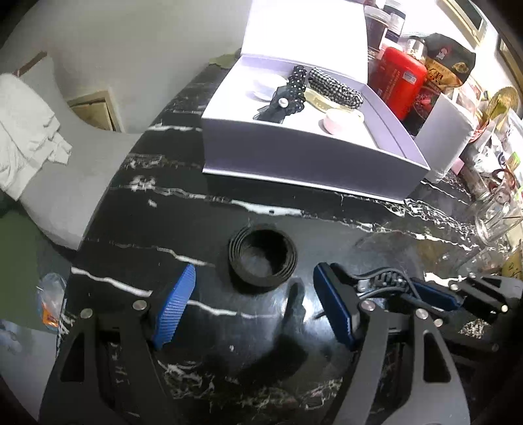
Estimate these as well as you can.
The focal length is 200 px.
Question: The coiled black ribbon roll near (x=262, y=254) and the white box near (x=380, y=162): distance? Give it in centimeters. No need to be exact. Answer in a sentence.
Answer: Between the coiled black ribbon roll near (x=262, y=254) and the white box near (x=380, y=162), the distance is 13 cm.

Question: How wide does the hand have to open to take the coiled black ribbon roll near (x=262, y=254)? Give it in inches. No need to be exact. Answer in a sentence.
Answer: Width-wise, the coiled black ribbon roll near (x=262, y=254) comes in at 2 in.

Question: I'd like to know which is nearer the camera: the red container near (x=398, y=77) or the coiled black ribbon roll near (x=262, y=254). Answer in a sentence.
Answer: Looking at the red container near (x=398, y=77) and the coiled black ribbon roll near (x=262, y=254), the camera sits closer to the coiled black ribbon roll.

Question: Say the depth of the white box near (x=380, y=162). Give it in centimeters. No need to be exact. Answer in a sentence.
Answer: In camera coordinates, the white box near (x=380, y=162) has a depth of 15 cm.

